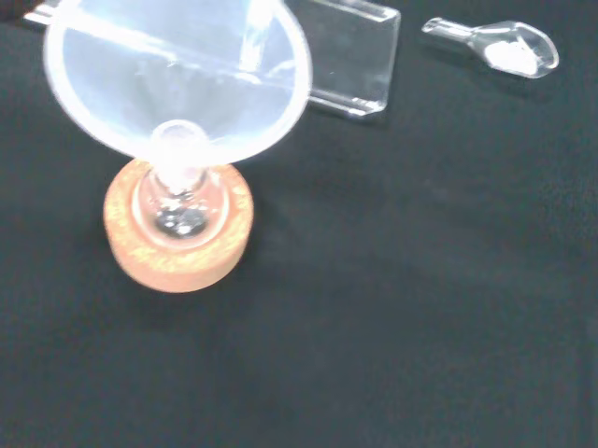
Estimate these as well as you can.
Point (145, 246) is 2.8 centimetres above the work surface.
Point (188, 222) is 3.6 centimetres above the work surface.
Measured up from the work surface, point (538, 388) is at 0.0 centimetres.
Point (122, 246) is 2.7 centimetres above the work surface.
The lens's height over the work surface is 31.3 centimetres.
